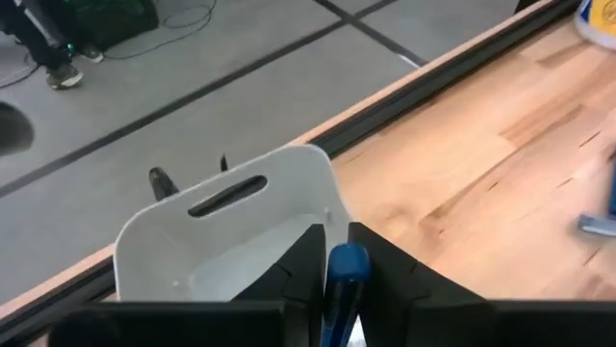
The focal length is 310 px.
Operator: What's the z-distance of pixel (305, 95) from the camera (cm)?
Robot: Around 163.5 centimetres.
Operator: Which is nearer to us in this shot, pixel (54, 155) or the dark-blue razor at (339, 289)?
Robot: The dark-blue razor at (339, 289), I think.
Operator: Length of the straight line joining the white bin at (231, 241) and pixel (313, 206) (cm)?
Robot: Looks like 7.1 centimetres.
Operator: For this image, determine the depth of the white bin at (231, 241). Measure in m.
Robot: Maybe 0.247 metres.
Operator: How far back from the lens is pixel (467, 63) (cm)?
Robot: Roughly 34.1 centimetres.
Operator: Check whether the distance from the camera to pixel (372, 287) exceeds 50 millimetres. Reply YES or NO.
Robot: YES
